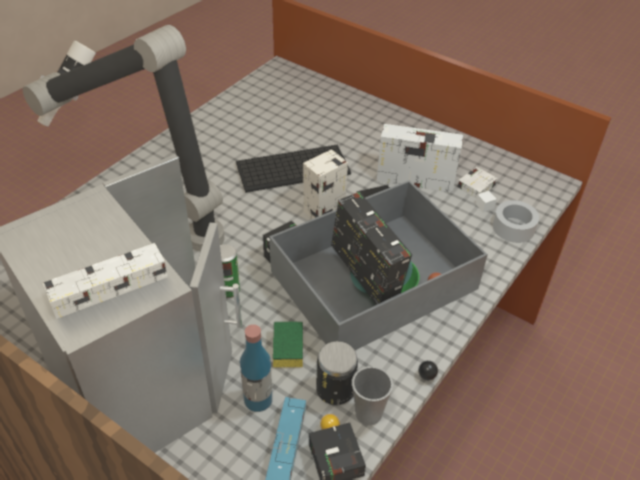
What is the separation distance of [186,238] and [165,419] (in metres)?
0.406

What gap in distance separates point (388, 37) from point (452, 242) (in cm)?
73.4

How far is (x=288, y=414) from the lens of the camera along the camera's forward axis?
1.413 metres

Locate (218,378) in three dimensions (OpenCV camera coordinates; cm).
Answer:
(-20.3, 27.7, 142.8)

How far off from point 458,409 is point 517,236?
668 millimetres

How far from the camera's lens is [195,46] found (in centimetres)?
368.8

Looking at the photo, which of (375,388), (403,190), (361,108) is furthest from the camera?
(361,108)

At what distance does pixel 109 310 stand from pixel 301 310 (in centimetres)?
58.4

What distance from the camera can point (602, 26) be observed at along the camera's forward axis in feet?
12.840

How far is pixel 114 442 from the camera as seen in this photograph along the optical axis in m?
1.013

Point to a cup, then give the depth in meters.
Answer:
(371, 388), 1.447 meters

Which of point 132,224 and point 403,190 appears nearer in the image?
point 132,224

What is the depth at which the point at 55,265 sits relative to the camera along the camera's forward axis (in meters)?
1.204

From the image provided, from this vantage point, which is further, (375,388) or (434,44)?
(434,44)

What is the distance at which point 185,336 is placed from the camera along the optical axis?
1233 millimetres

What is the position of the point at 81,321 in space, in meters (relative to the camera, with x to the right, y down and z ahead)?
(-0.374, 0.128, 1.121)

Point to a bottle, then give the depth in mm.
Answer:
[256, 372], 1360 mm

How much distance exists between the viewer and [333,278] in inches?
67.57

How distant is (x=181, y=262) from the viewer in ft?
5.257
